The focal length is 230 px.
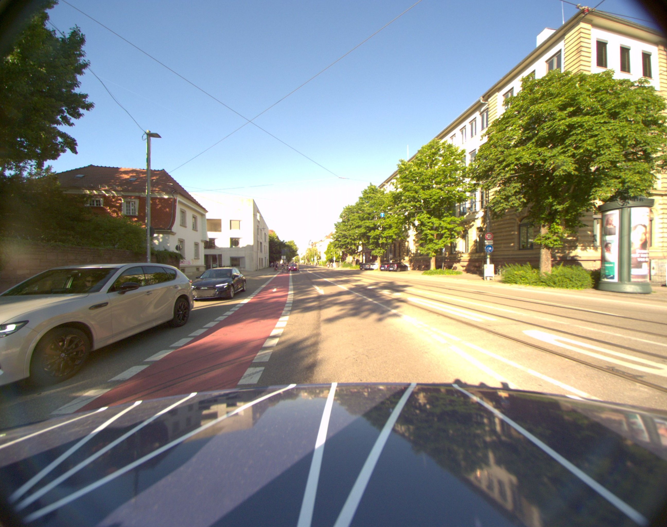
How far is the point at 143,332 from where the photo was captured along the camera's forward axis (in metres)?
4.77

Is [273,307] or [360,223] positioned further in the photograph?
[360,223]

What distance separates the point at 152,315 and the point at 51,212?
40.8 ft

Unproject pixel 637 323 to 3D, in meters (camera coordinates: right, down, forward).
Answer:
(7.94, 1.50, 6.15)

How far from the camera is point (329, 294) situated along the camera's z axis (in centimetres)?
1205

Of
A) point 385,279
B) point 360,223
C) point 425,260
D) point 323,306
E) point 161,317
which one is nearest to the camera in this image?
point 161,317

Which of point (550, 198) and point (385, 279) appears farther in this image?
point (385, 279)

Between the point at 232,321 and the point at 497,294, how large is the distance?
12057mm

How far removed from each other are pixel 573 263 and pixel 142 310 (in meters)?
25.1

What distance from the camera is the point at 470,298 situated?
33.6 ft

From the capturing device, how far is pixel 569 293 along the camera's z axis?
12.3 m

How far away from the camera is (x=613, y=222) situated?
11286mm

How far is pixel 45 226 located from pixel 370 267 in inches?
1576

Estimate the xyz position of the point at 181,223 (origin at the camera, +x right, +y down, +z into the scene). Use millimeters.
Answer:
(-15582, -4340, 23759)

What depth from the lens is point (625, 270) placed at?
1094 cm

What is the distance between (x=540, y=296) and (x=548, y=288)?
3.62m

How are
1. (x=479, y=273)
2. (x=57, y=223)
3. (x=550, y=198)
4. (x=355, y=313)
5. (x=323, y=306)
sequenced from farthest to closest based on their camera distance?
1. (x=479, y=273)
2. (x=550, y=198)
3. (x=57, y=223)
4. (x=323, y=306)
5. (x=355, y=313)

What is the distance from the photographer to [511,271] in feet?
52.1

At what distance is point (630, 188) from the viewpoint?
407 inches

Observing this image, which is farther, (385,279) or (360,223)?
(360,223)

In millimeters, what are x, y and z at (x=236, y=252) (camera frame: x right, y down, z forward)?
(-18413, -2630, 43701)

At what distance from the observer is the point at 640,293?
35.2ft

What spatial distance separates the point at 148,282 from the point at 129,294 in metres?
1.03
